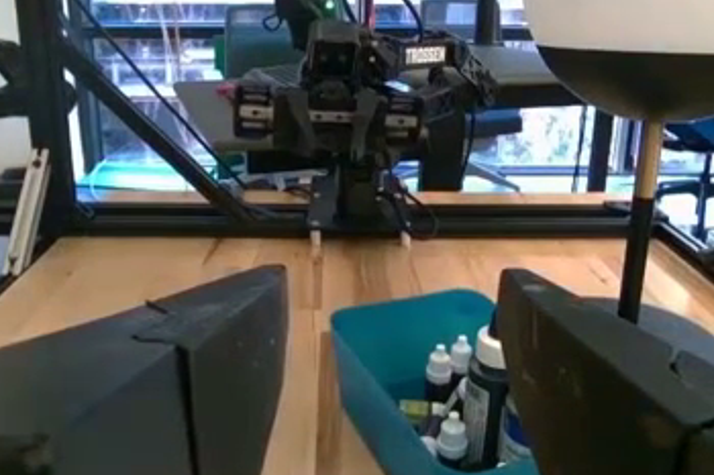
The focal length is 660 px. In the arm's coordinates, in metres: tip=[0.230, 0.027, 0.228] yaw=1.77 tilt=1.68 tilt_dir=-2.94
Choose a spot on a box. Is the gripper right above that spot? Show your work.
Box: at (388, 355)
Going straight down, the gripper lands: below the picture
Error right in the picture ≈ 0.024 m
Error up in the picture ≈ 0.346 m
Picture right, in the arm's axes = (cos(yaw), sin(yaw)) = (cos(1.77), sin(1.77)) = (-0.198, 0.980)
Picture up, in the arm's axes = (-sin(yaw), cos(yaw)) = (-0.980, -0.198)
Move = error right * picture right + error up * picture up = 0.024 * (-0.198, 0.980) + 0.346 * (-0.980, -0.198) = (-0.344, -0.045) m
Goal = tip + move = (0.230, 0.027) + (-0.344, -0.045) = (-0.114, -0.018) m
Distance to move = sqrt((-0.344)^2 + (-0.045)^2) = 0.347 m
Lined up (within 0.02 m)? 0.347 >= 0.02, so no
